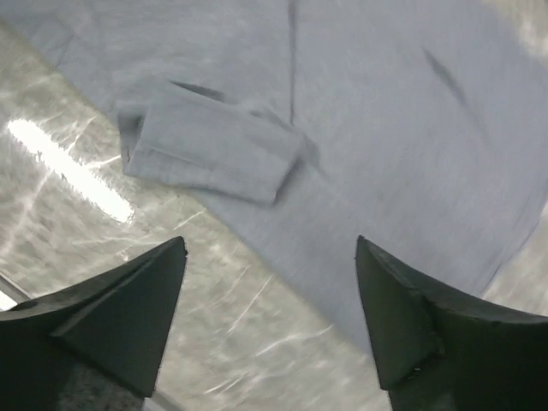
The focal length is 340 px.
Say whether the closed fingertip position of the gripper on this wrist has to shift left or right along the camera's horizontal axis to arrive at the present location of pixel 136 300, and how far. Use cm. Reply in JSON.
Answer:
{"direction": "left", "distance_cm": 3.8}

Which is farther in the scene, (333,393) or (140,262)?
(333,393)

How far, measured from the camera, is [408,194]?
32.7 cm

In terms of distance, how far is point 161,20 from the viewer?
0.909 ft

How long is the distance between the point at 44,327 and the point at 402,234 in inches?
12.26

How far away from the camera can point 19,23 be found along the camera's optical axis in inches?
10.54

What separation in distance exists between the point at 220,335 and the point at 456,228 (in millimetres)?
253

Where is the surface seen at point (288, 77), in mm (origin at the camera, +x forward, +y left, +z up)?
(301, -6, 113)

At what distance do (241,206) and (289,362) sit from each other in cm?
15.5

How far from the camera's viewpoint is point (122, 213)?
290 millimetres

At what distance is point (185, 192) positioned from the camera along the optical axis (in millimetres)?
297

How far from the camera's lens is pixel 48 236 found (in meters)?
0.282

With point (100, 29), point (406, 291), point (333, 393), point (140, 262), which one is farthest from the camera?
point (333, 393)

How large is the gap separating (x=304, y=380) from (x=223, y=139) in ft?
0.778

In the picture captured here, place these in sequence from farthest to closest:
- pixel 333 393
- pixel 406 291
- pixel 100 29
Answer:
1. pixel 333 393
2. pixel 100 29
3. pixel 406 291

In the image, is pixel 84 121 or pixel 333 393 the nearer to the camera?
pixel 84 121

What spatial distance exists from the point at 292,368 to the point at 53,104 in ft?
1.035

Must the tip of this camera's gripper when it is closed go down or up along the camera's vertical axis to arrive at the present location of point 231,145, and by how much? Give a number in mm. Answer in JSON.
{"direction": "up", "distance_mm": 65}

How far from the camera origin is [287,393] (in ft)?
1.044

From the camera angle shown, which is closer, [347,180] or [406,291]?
[406,291]

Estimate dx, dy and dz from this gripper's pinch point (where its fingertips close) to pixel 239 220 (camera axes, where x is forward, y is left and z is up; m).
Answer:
(0.153, 0.032, 0.003)

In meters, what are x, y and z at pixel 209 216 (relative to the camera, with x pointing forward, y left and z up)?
(0.302, 0.064, -0.011)

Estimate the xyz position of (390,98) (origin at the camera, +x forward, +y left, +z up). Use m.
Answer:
(0.320, -0.105, 0.101)

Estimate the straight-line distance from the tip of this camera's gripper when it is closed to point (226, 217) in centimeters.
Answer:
15.8

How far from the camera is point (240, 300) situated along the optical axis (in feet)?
1.011

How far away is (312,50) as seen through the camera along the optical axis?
30.4 centimetres

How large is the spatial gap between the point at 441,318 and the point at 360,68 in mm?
291
